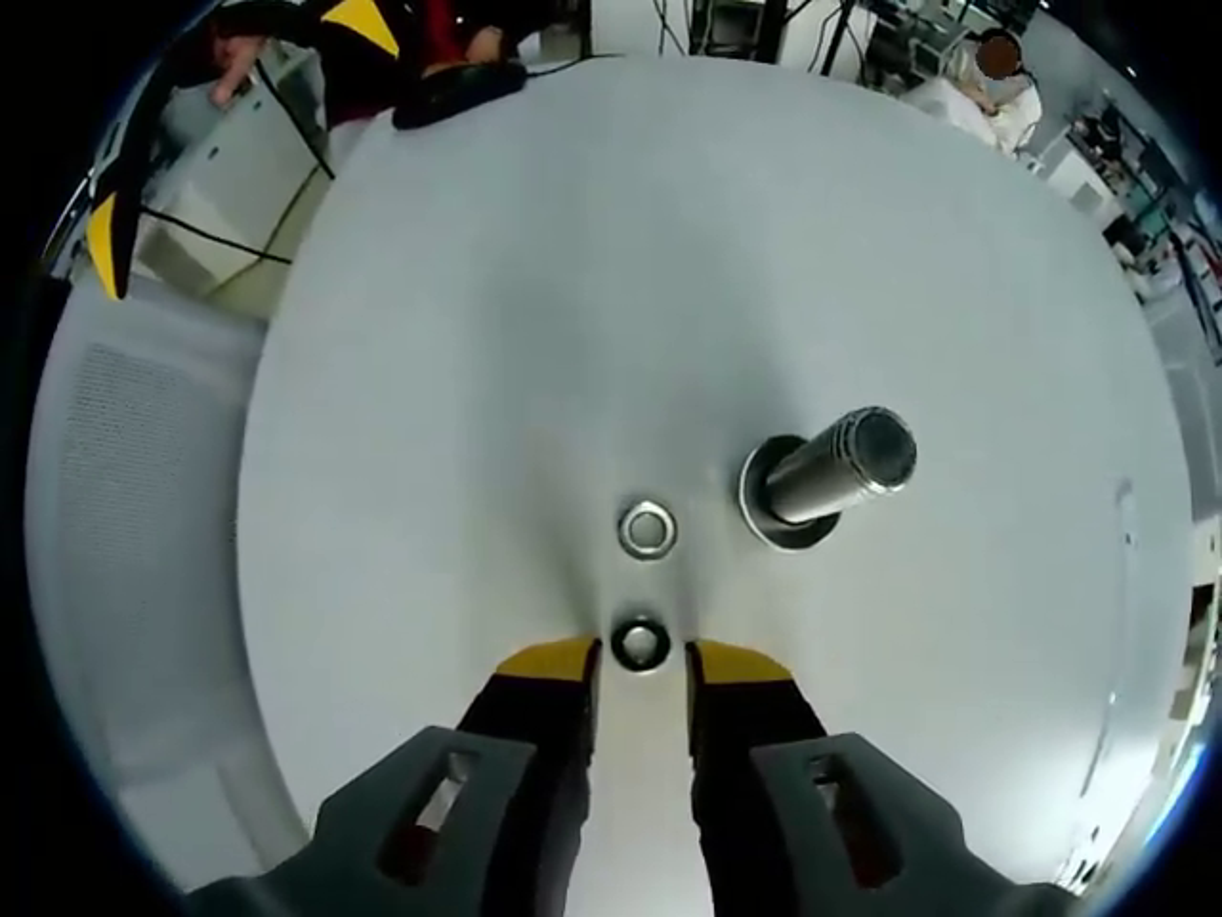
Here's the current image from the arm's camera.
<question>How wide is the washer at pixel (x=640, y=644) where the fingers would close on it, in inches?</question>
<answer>0.8 inches</answer>
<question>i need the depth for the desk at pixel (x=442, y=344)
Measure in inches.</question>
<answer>5.8 inches</answer>
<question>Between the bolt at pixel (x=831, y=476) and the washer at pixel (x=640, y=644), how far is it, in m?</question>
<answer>0.081 meters</answer>
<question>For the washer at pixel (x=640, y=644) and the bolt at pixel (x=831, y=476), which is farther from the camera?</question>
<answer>the washer</answer>
